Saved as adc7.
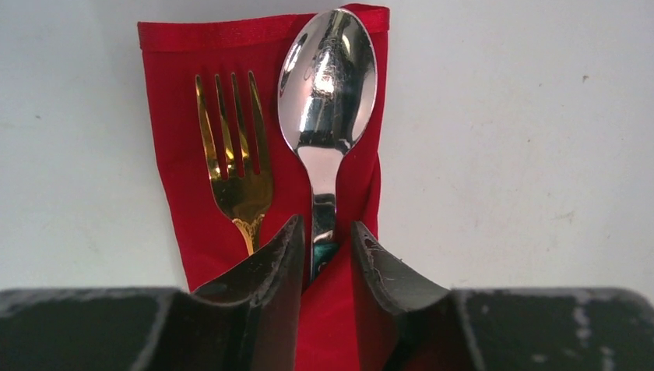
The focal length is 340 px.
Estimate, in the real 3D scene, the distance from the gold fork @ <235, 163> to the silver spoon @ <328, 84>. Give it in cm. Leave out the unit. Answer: 5.2
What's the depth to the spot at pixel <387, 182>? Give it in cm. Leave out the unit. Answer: 18.0
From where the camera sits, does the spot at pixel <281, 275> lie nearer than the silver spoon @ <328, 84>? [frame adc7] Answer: Yes
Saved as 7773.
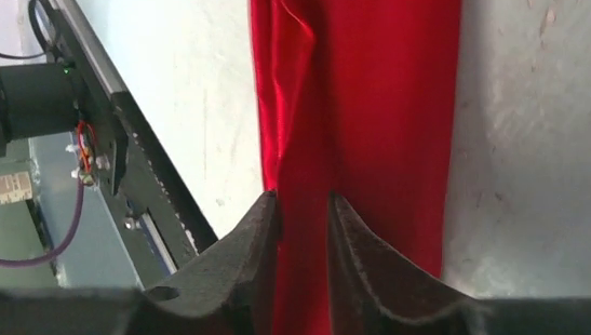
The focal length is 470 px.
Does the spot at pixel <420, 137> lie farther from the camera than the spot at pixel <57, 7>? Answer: No
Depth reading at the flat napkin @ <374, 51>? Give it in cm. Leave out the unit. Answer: 13.4
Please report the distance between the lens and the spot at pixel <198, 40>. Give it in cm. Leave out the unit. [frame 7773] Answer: 23.8
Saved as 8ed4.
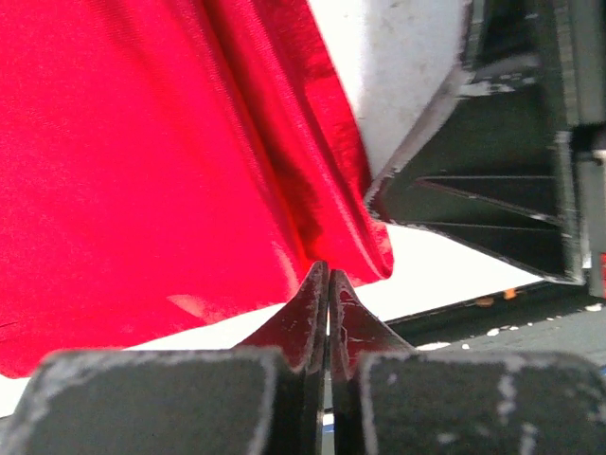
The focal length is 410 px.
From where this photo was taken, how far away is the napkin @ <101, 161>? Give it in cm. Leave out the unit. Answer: 16.7
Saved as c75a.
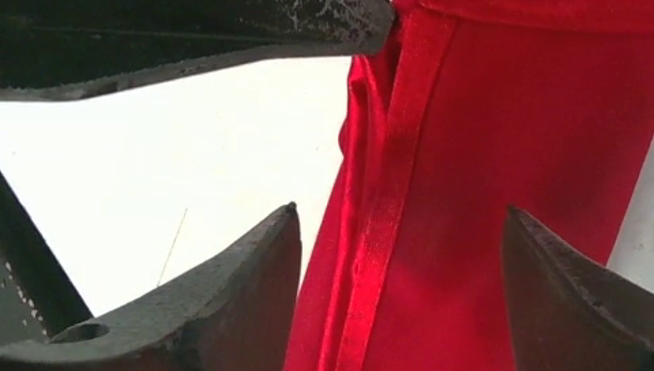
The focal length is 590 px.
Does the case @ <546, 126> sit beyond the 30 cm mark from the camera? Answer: No
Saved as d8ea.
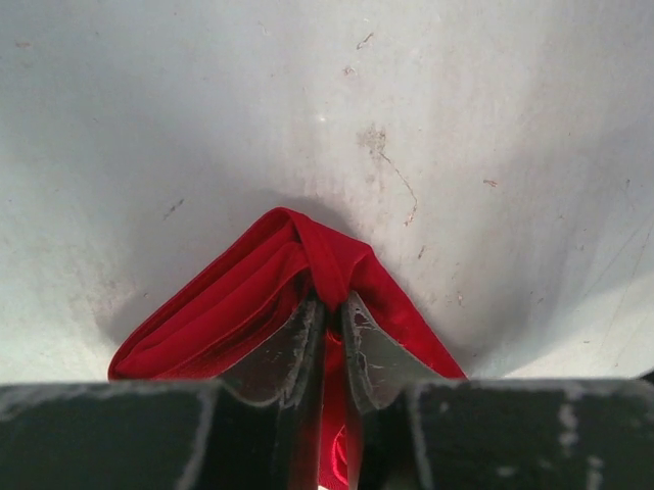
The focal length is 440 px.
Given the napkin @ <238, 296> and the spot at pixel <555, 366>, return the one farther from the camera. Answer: spot at pixel <555, 366>
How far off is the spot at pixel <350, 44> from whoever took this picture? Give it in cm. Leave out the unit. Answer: 12.1
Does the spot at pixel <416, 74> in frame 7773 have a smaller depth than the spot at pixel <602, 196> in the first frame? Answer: Yes
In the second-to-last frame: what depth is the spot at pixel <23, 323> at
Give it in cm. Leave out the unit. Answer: 28.9
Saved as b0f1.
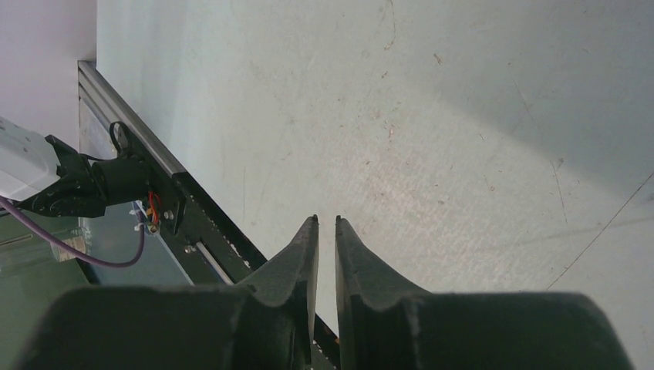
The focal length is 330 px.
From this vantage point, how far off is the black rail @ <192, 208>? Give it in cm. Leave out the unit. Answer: 43.3
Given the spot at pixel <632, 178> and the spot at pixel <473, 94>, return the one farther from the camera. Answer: spot at pixel <473, 94>
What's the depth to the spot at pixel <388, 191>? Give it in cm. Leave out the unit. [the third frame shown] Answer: 14.3
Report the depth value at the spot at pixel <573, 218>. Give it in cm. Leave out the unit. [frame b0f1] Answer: 17.2
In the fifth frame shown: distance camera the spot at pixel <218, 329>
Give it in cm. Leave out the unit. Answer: 13.0
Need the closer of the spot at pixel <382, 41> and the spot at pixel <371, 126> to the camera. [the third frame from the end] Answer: spot at pixel <382, 41>
